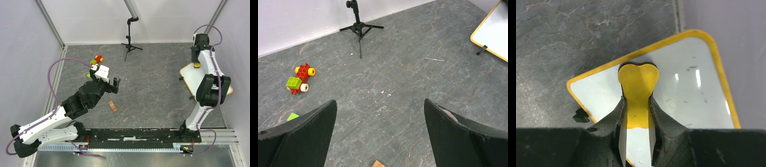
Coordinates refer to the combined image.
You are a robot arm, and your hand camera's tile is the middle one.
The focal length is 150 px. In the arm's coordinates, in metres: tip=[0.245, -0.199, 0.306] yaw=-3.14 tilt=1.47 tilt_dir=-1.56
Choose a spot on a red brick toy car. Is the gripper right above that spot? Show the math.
Red brick toy car: pixel (301, 78)
Going straight down, the gripper lands at: (384, 153)
Gap right in the image: about -0.267 m
Gap up in the image: about 0.220 m
Image right, in the arm's axes = (cos(yaw), sin(yaw)) = (cos(-3.14), sin(-3.14)) = (-1.000, -0.002)
Image up, in the arm's axes = (-sin(yaw), cos(yaw)) = (0.002, -1.000)
Move = gap right * image right + gap up * image up = -0.267 * (-1.000, -0.002) + 0.220 * (0.002, -1.000) = (0.267, -0.219) m
Goal = tip + move = (0.245, -0.199) + (0.267, -0.219) = (0.512, -0.418) m
Length of the move = sqrt(0.267^2 + (-0.219)^2) = 0.345 m
Lined up (within 0.02 m)? 0.345 >= 0.02, so no
